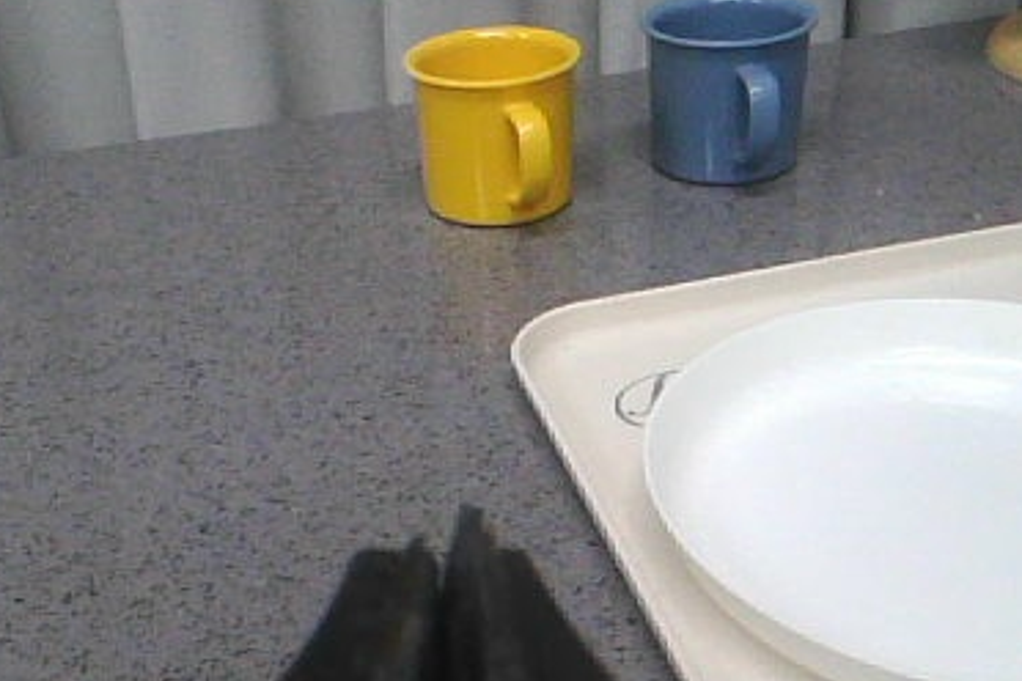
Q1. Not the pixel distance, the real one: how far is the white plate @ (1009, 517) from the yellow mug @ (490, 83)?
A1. 27.3 cm.

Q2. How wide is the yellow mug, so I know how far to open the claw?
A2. 6.8 cm.

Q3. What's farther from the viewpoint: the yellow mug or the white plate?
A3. The yellow mug.

